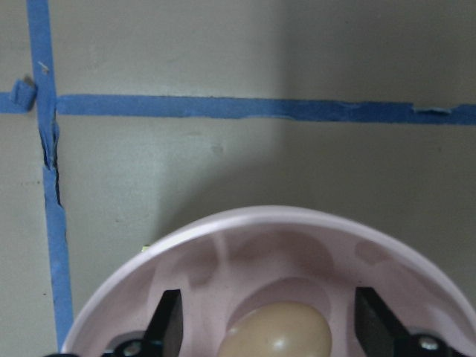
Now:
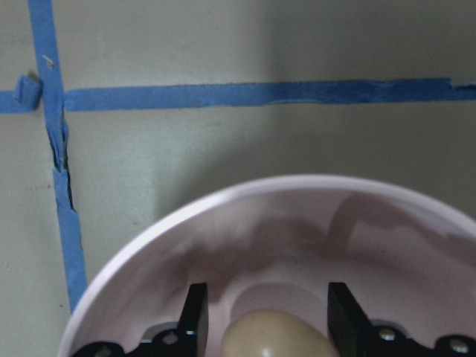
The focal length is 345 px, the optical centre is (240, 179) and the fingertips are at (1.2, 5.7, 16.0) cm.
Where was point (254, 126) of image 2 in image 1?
[231, 137]
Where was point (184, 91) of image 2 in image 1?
[168, 101]
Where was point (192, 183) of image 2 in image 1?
[172, 186]
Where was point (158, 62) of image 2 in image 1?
[145, 74]
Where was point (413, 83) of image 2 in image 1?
[378, 106]
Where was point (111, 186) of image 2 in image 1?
[96, 185]
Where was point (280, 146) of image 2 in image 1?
[254, 157]
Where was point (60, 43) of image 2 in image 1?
[55, 51]
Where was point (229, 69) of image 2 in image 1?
[210, 84]
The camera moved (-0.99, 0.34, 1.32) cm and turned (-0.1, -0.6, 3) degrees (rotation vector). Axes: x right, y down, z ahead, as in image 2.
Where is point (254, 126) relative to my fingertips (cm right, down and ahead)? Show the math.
Same point in image 1: (231, 137)
Lens distortion: small
Corrected for the turn = (231, 137) rotated by (0.1, 0.6, -3) degrees = (232, 137)
Parallax in x = 232 - 254 = -22 px
Pixels from centre = 232 - 240 = -8 px
Depth = (focal length * move right - pixels from centre * move ahead) / parallax = (345 * (-0.99) - (-8) * 1.32) / (-22) = (-341.55 - (-10.56)) / (-22) = -330.99 / (-22) = 15.0 cm
Right of the camera = (x - centre x) * depth / focal length = (254 - 240) * 15.0 / 345 = 0.6 cm
Down from the camera = (y - centre y) * depth / focal length = (126 - 179) * 15.0 / 345 = -2.3 cm
From the fingertips = (right, down, depth) - fingertips = (0.6, -2.3, 15.0) - (1.2, 5.7, 16.0) = (-0.6, -8.0, -1.0) cm
Between the fingers? no
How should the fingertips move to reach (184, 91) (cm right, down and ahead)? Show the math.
Same point in image 1: (168, 101)
Lens distortion: small
Corrected for the turn = (168, 101) rotated by (0.1, 0.6, -3) degrees = (168, 104)
Parallax in x = 168 - 184 = -16 px
Pixels from centre = 168 - 240 = -72 px
Depth = (focal length * move right - pixels from centre * move ahead) / parallax = (345 * (-0.99) - (-72) * 1.32) / (-16) = (-341.55 - (-95.04)) / (-16) = -246.51 / (-16) = 15.4 cm
Right of the camera = (x - centre x) * depth / focal length = (184 - 240) * 15.4 / 345 = -2.5 cm
Down from the camera = (y - centre y) * depth / focal length = (91 - 179) * 15.4 / 345 = -3.9 cm
From the fingertips = (right, down, depth) - fingertips = (-2.5, -3.9, 15.4) - (1.2, 5.7, 16.0) = (-3.7, -9.6, -0.6) cm
Between the fingers? no
